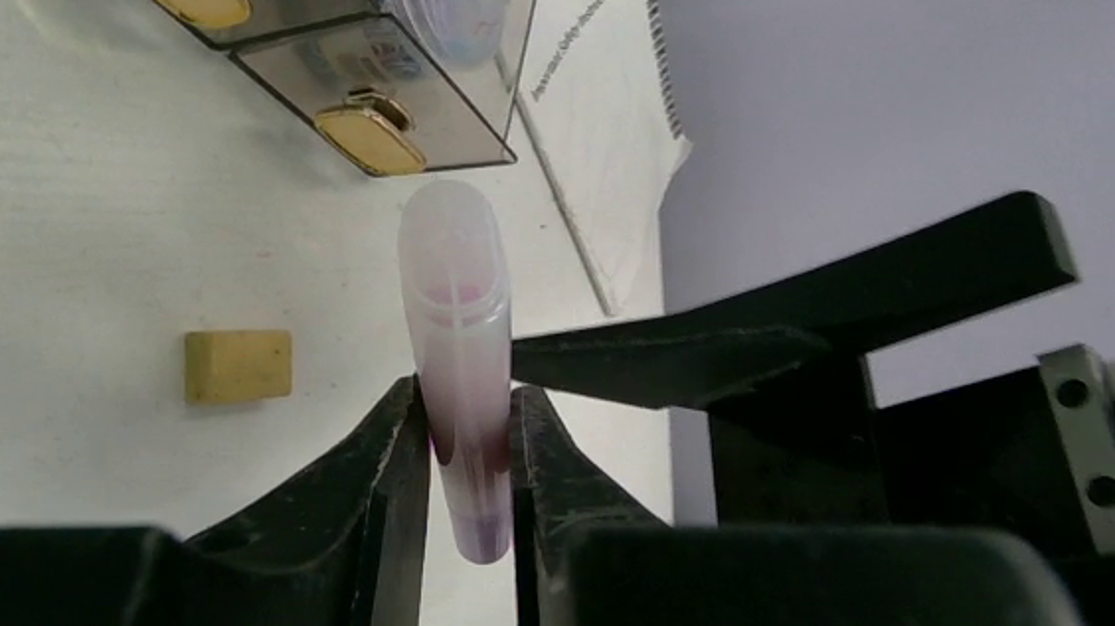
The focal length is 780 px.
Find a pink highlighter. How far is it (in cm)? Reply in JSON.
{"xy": [457, 291], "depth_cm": 10.7}
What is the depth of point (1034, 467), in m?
0.167
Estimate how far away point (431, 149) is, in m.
0.279
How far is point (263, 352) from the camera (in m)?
0.245
